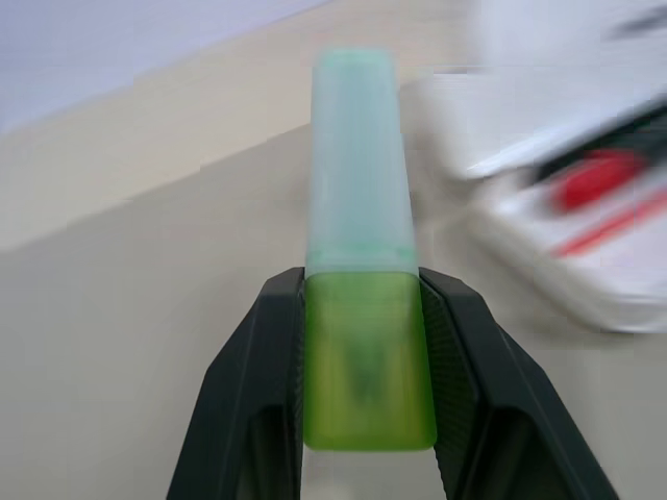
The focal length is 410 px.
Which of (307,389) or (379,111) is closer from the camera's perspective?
(307,389)

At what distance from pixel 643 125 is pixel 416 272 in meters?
0.157

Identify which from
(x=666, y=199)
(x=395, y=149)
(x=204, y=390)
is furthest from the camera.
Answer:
(x=666, y=199)

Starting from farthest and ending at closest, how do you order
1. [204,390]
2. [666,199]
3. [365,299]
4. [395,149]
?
1. [666,199]
2. [395,149]
3. [365,299]
4. [204,390]

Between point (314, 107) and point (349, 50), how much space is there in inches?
1.04

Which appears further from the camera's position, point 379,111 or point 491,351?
point 379,111

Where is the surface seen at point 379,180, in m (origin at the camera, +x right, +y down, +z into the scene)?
(0.012, -0.019, 0.108)

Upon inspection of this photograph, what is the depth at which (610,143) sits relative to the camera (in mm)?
176

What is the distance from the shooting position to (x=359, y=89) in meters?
0.129

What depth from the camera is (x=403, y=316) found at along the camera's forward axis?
8.7 cm

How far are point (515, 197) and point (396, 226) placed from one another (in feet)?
0.304

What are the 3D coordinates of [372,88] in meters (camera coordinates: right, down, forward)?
(0.012, -0.051, 0.129)

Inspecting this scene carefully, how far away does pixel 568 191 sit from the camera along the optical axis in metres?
0.161

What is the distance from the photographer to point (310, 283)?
94 mm

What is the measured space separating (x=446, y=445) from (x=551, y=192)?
0.423 ft

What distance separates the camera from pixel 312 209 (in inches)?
4.23

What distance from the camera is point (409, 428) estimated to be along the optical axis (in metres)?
0.077

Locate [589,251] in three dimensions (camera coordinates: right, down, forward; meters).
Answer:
(0.088, 0.000, 0.140)

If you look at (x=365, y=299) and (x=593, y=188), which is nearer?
(x=365, y=299)

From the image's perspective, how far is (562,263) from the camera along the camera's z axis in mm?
141

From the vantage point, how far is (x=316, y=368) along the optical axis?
3.32 inches

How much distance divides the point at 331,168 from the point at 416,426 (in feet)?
0.222

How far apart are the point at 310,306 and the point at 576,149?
15.2cm
